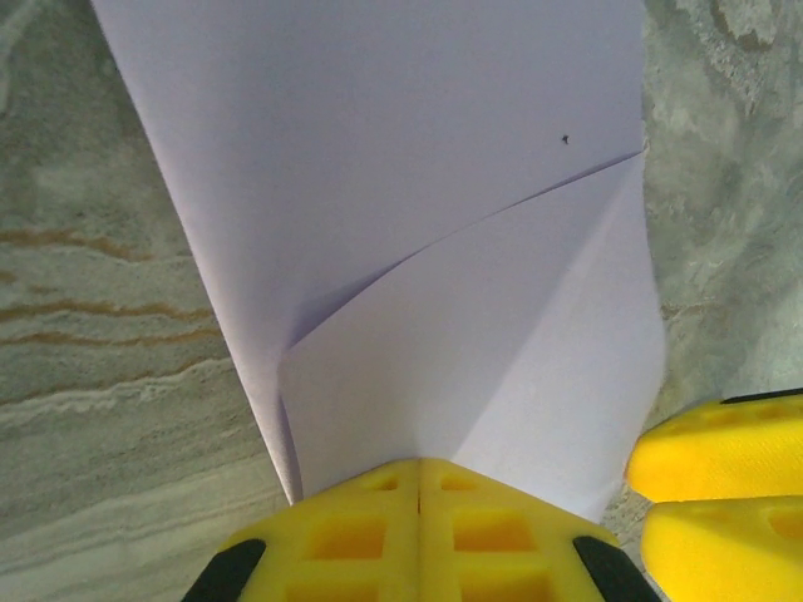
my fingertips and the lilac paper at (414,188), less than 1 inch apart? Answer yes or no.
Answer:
no
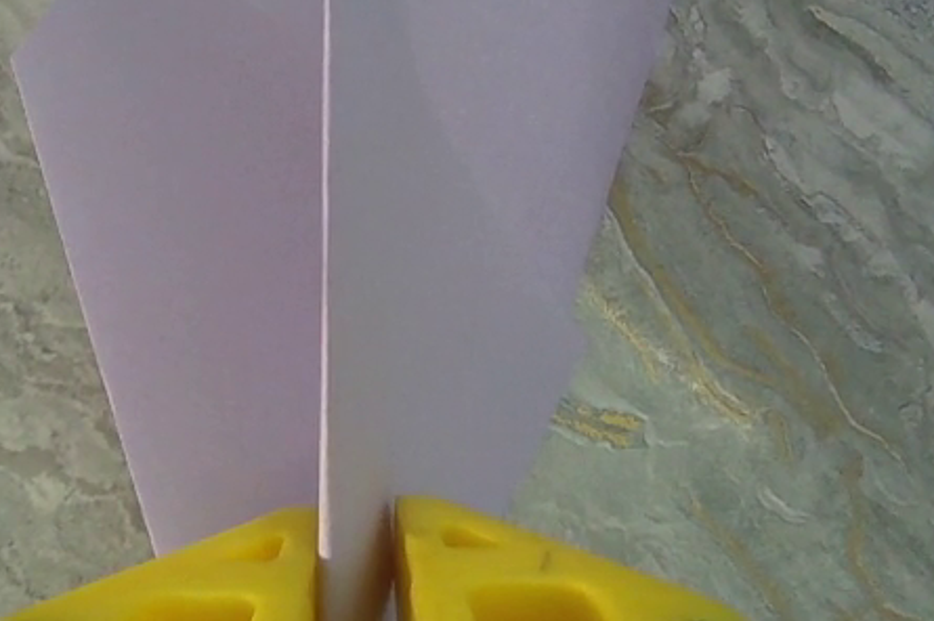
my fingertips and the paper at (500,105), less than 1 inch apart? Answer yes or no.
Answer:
no
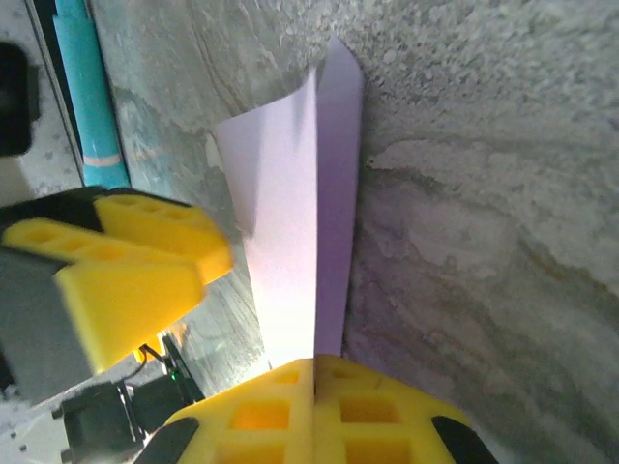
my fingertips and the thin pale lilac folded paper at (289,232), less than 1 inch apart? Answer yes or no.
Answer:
no
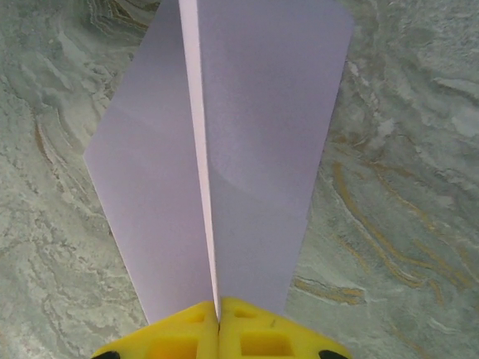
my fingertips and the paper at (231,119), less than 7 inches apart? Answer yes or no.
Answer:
yes
